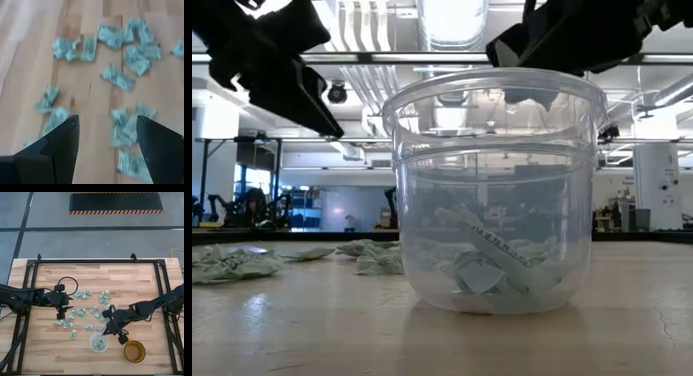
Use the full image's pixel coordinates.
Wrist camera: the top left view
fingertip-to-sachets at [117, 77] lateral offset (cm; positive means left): -2.9
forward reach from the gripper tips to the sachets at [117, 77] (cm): 16.5
